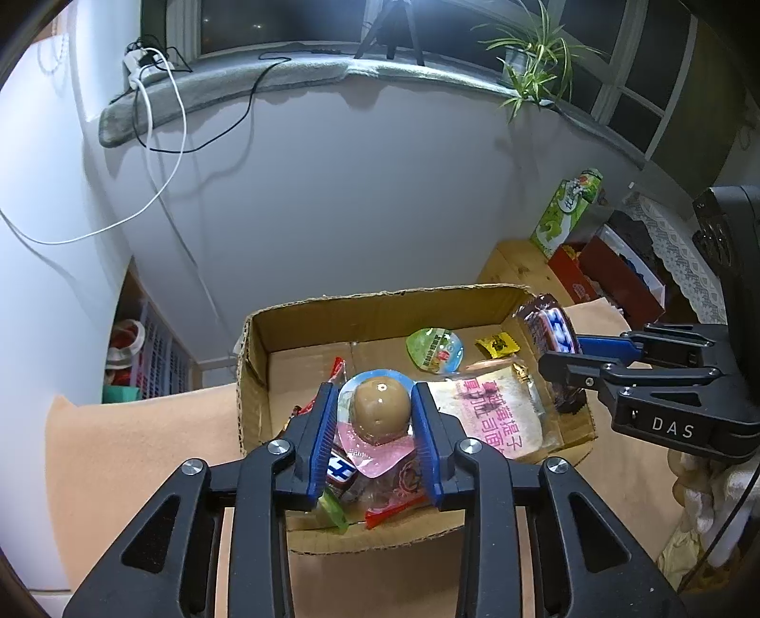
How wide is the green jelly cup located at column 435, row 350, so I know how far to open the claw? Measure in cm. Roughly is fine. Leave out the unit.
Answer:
5
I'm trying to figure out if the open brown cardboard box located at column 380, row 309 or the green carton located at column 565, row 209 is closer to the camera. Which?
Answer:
open brown cardboard box
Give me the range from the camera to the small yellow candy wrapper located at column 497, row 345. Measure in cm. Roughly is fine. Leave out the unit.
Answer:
27
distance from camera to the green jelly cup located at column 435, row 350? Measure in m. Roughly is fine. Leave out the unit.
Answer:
0.25
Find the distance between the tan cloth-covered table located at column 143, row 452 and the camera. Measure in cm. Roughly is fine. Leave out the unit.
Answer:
17
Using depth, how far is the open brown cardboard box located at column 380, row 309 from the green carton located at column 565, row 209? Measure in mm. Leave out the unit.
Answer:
766
